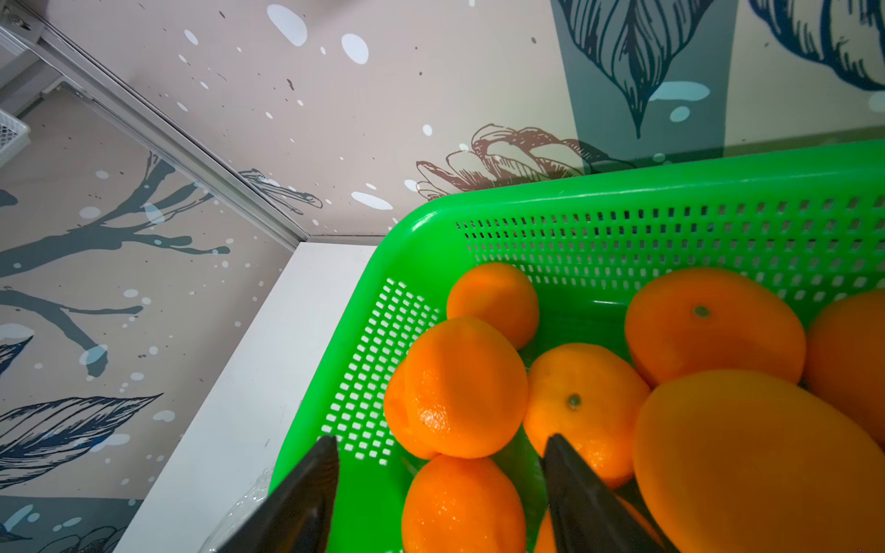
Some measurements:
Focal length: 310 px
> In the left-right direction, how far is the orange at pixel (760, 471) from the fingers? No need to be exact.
right: 4 in
